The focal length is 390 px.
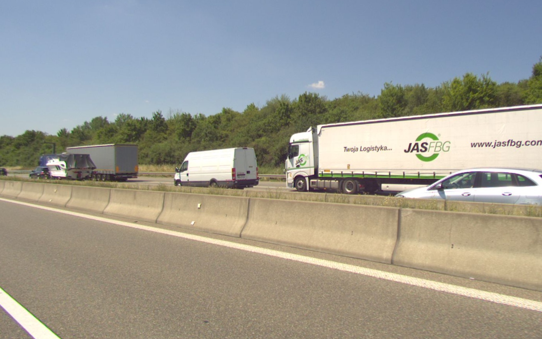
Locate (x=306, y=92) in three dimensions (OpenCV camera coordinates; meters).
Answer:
(5.12, -10.85, 55.75)

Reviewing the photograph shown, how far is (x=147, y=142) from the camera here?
81.8m

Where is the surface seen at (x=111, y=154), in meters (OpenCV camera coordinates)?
(-16.84, -1.61, 43.00)

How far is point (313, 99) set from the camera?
5528 centimetres

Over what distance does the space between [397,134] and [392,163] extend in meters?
1.41

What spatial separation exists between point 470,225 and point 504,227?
0.41 m

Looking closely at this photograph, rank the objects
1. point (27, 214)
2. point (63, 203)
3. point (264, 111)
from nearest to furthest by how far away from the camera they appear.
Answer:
point (27, 214), point (63, 203), point (264, 111)

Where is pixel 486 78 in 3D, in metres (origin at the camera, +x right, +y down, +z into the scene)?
(22.53, -9.25, 38.72)

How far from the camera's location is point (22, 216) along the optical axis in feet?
42.9

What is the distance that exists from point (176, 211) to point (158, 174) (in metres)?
50.1

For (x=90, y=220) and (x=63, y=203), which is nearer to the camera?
(x=90, y=220)

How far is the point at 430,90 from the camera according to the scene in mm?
48952

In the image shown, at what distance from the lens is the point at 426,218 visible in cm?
546

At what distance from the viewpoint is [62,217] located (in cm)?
1270

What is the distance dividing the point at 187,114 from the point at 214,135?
1404 cm

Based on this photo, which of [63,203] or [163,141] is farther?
[163,141]

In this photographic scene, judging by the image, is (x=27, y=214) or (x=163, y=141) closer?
(x=27, y=214)

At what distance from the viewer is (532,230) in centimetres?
450

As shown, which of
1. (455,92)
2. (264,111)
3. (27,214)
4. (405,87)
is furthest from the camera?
(264,111)

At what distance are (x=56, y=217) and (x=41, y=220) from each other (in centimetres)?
109

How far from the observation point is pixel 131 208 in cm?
1203

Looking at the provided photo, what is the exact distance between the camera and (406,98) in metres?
48.7

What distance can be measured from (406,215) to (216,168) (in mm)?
18690
